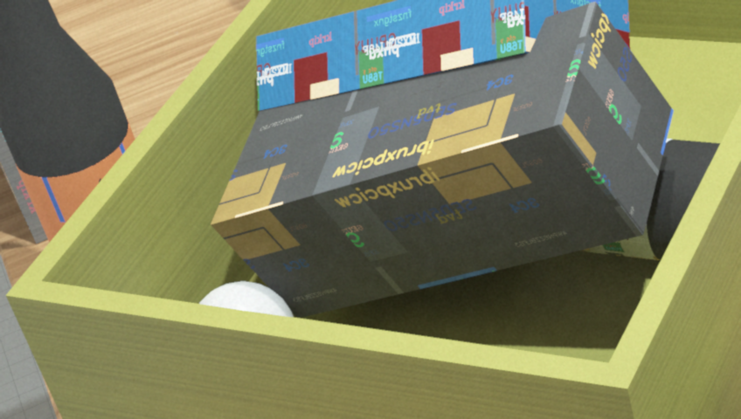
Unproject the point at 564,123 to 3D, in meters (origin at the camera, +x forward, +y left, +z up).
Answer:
(0.841, -0.082, 0.037)

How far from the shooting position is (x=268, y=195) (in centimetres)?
94.2

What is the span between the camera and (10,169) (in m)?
1.100

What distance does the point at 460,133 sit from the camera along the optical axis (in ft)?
2.887

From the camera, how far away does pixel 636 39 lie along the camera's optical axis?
3.756 ft

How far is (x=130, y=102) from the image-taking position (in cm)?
122.8

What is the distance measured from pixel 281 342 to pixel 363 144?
133mm

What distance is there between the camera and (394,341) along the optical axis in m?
0.805

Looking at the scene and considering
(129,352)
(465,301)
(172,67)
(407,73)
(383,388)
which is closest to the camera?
(383,388)

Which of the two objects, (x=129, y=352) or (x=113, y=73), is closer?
(x=129, y=352)

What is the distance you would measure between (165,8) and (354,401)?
1.774 feet

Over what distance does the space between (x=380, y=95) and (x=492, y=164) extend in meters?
0.096

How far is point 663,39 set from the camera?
1.138m

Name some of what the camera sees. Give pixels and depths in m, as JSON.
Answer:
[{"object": "box", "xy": [450, 171], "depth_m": 0.880}]

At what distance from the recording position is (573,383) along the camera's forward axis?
0.763 meters

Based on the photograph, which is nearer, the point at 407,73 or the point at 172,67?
the point at 407,73

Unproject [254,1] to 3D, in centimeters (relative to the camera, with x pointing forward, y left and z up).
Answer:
(104.8, 6.1, 11.0)

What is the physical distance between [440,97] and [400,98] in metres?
0.028
